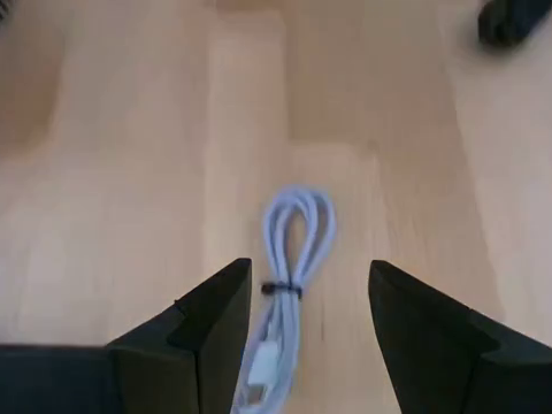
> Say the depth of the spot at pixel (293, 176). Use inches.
About 8.6 in from the camera.
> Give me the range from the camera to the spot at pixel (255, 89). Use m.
Roughly 0.246 m from the viewpoint.
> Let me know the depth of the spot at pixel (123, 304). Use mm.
189 mm, roughly.
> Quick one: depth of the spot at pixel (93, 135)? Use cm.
Maybe 23.6 cm.
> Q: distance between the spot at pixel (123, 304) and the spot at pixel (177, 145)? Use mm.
Best guess: 98 mm.
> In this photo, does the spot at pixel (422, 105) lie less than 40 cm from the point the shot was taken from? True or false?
true
